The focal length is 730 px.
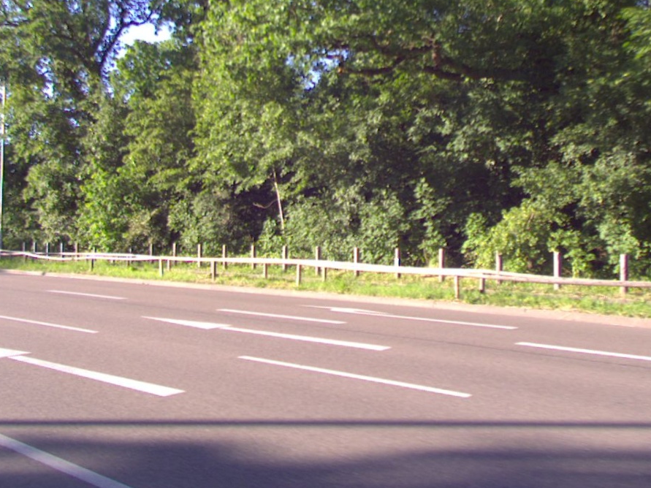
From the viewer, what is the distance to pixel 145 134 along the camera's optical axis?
31387mm

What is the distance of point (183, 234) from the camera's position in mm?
29517

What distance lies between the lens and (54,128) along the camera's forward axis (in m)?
38.1

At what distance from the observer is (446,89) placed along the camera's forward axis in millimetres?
25091

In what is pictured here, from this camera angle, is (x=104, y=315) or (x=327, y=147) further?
(x=327, y=147)

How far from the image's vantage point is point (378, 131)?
982 inches

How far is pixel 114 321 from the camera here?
11631 mm

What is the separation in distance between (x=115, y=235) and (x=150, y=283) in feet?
37.9

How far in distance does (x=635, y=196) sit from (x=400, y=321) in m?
9.67

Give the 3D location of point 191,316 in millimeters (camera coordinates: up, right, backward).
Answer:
(-1175, -2240, -12146)

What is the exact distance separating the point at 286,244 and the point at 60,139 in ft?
61.6

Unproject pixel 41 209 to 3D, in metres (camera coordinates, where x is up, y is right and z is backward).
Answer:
(1.81, -15.21, -38.64)

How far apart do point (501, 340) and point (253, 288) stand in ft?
31.5

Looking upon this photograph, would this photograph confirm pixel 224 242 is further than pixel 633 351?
Yes

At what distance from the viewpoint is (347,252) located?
83.0 ft

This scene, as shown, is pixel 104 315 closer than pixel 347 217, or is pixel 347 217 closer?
pixel 104 315

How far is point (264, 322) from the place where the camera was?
37.9ft

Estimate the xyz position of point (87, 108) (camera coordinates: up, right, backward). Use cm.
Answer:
(680, -1232, -3719)

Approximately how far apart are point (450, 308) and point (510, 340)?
4727mm

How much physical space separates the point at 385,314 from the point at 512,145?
11965mm

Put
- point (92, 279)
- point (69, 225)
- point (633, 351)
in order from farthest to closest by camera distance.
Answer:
point (69, 225), point (92, 279), point (633, 351)

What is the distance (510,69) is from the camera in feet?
74.5

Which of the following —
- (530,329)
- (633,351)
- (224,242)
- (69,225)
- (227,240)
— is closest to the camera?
(633,351)
